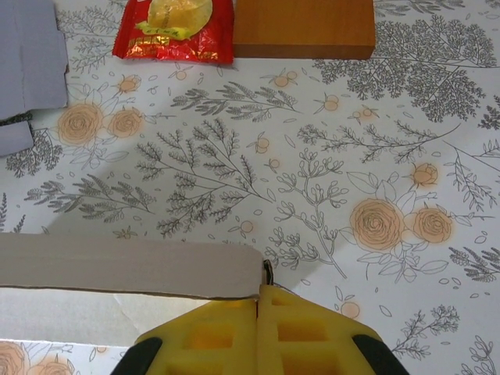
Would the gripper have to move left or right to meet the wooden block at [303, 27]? right
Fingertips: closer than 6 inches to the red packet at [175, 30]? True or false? false
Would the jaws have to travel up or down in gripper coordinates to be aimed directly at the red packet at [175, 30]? up
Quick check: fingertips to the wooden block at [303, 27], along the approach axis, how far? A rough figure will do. approximately 0.22 meters
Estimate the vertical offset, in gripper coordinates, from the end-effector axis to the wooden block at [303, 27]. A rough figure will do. 0.09 meters up
